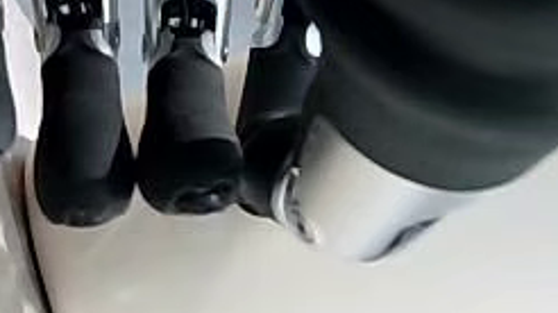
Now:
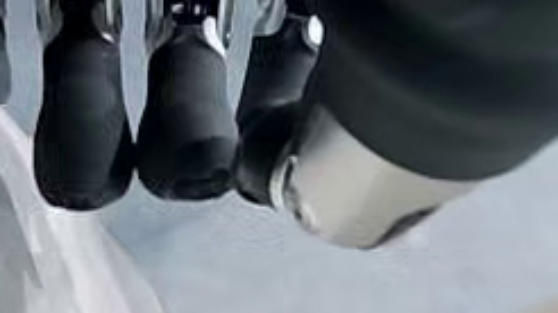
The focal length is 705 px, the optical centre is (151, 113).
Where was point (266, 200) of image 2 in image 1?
on the gripper
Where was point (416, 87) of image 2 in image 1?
on the gripper
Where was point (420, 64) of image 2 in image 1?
on the gripper
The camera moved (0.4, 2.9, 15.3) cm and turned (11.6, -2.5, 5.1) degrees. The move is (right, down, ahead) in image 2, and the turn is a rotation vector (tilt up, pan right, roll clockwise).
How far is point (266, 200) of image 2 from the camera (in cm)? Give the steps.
Match in image 1: it moves with the camera, so can't triangulate
Estimated depth ≈ 13.0 cm
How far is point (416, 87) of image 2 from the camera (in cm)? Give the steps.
Match in image 1: it moves with the camera, so can't triangulate
Estimated depth ≈ 7.5 cm
